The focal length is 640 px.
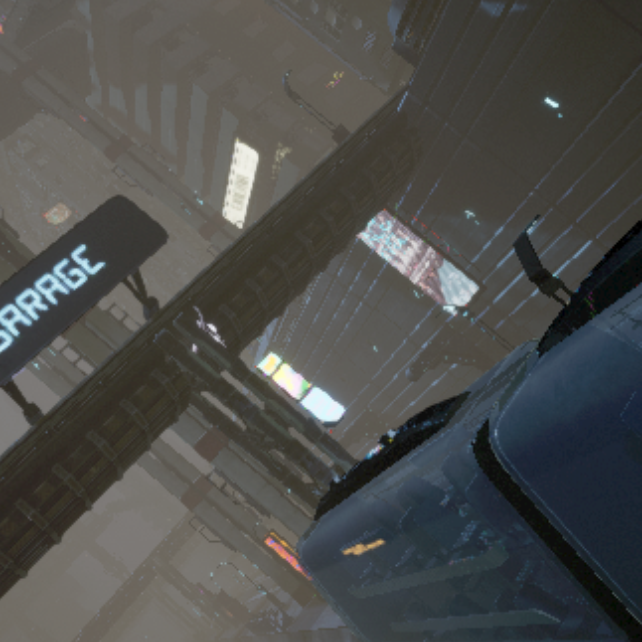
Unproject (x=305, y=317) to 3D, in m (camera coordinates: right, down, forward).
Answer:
(-1.08, 0.07, 40.25)

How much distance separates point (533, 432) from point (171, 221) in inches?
2974

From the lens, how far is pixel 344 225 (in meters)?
24.2

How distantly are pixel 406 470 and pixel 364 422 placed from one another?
16.2 ft

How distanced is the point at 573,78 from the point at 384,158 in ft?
21.6

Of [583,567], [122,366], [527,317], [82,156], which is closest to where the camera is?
[583,567]

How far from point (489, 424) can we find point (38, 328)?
13.2 metres

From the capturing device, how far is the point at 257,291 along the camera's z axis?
21170 mm

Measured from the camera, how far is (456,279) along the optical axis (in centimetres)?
3097

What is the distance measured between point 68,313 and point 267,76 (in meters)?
41.5

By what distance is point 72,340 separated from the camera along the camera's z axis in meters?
29.2

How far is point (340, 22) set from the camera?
40130 millimetres

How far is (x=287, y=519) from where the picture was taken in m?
27.7

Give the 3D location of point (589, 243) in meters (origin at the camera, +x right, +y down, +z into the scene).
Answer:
(9.84, -2.57, 25.09)

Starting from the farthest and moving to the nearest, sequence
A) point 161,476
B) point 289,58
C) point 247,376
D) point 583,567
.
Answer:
point 289,58
point 161,476
point 247,376
point 583,567

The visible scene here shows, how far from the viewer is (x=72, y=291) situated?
17.0m

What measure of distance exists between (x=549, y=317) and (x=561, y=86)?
31.9 ft

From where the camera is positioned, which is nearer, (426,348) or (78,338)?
(78,338)

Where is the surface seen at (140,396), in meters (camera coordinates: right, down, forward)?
(-5.41, 2.33, 18.56)

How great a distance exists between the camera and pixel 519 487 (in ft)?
21.3

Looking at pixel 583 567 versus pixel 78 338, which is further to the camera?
pixel 78 338

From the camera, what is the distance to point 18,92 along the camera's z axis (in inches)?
1916

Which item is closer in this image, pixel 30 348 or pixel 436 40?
pixel 30 348
